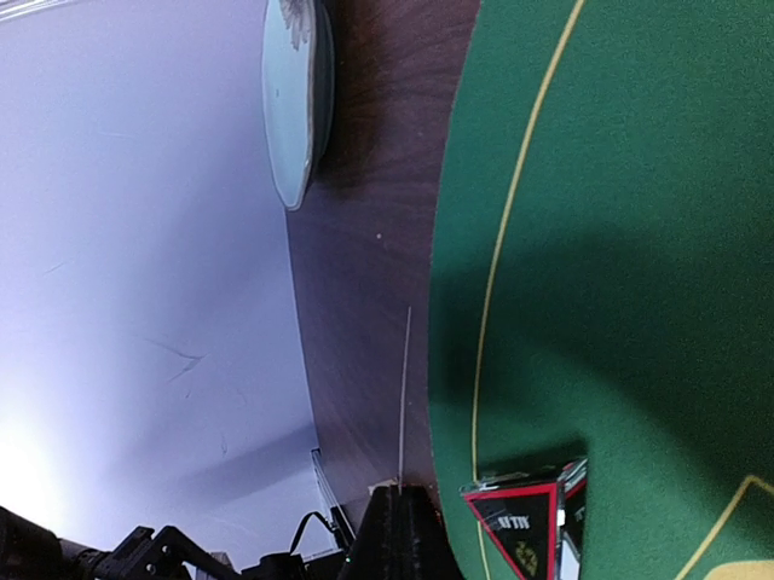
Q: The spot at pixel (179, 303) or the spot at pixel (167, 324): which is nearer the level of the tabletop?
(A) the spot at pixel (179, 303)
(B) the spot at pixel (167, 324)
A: A
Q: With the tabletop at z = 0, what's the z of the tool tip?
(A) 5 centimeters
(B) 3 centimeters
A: A
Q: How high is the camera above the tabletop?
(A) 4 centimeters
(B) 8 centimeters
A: B
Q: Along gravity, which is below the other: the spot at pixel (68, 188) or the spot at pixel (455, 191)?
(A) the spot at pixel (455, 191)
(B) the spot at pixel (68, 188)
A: A
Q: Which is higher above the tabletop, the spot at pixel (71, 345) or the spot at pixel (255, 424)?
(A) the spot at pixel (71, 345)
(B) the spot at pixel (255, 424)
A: A
